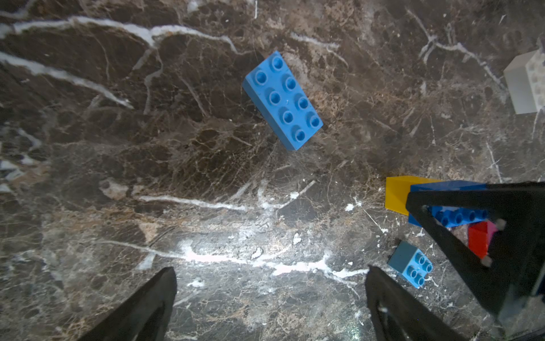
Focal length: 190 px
Q: Going by the picture, should the yellow brick located at <398, 183> be shifted left or right to make it more off-centre? Answer in JSON.
A: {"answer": "right"}
Q: Suppose another picture is butted against this photo's left edge. Is the small blue brick located at <409, 262> nearer that shared border than the opposite edge? Answer in JSON.
A: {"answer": "no"}
Q: If something struck the yellow brick located at <398, 183> on its right as seen in the photo, would the yellow brick located at <398, 183> move toward the middle or the edge of the frame? Answer in JSON.
A: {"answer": "the middle"}
Q: Moving the small blue brick located at <409, 262> the least distance sideways to touch a side border, which border, left or right, would it touch? Answer in JSON.
A: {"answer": "right"}
Q: If the image is revealed gradually from the bottom up, which of the yellow brick located at <398, 183> or the small blue brick located at <409, 262> appears last? Answer in JSON.
A: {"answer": "the yellow brick"}
